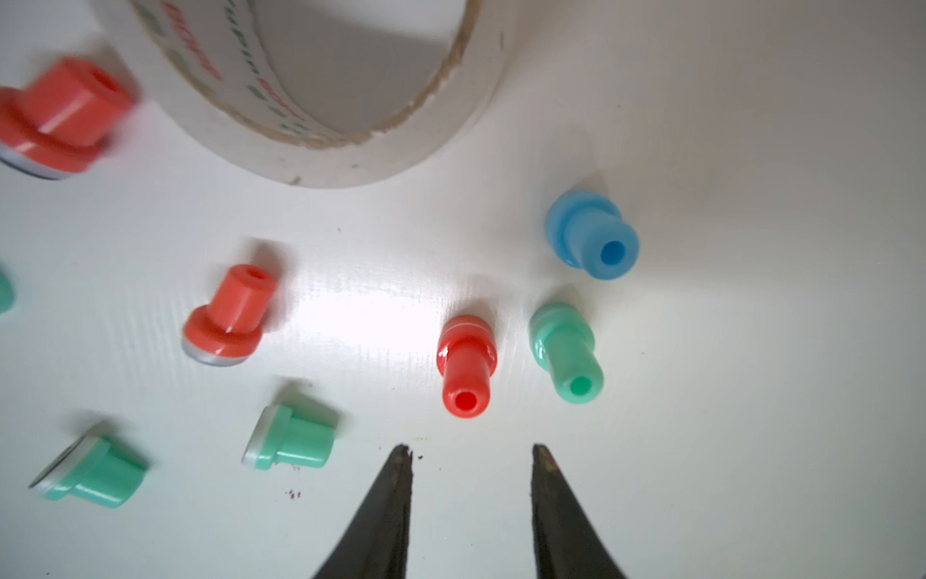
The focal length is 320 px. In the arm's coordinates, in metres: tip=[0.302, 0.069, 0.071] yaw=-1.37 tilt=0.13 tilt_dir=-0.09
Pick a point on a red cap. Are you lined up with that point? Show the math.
Red cap: pixel (468, 356)
Where the gripper would land: (470, 408)
Offset right in the picture ≈ -0.001 m
Offset up in the picture ≈ 0.012 m
Picture right, in the arm's axes = (cos(yaw), sin(yaw)) = (cos(-1.37), sin(-1.37)) = (0.199, -0.980)
Picture up, in the arm's axes = (-sin(yaw), cos(yaw)) = (0.980, 0.199)
Move = offset right × picture right + offset up × picture up = -0.001 × (0.199, -0.980) + 0.012 × (0.980, 0.199) = (0.012, 0.003) m
Goal = tip + move = (0.302, 0.069) + (0.012, 0.003) = (0.314, 0.072) m
Length of the move = √(0.012² + 0.003²) = 0.012 m
Lined up (within 0.02 m)? 0.012 < 0.02, so yes
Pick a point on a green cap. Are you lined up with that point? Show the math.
Green cap: pixel (561, 332)
Where the gripper would land: (470, 408)
Offset right in the picture ≈ 0.038 m
Offset up in the picture ≈ 0.018 m
Picture right, in the arm's axes = (cos(yaw), sin(yaw)) = (cos(-1.37), sin(-1.37)) = (0.199, -0.980)
Picture up, in the arm's axes = (-sin(yaw), cos(yaw)) = (0.980, 0.199)
Move = offset right × picture right + offset up × picture up = 0.038 × (0.199, -0.980) + 0.018 × (0.980, 0.199) = (0.025, -0.034) m
Goal = tip + move = (0.302, 0.069) + (0.025, -0.034) = (0.327, 0.035) m
Length of the move = √(0.025² + (-0.034)²) = 0.042 m
Lined up (within 0.02 m)? 0.042 ≥ 0.02, so no
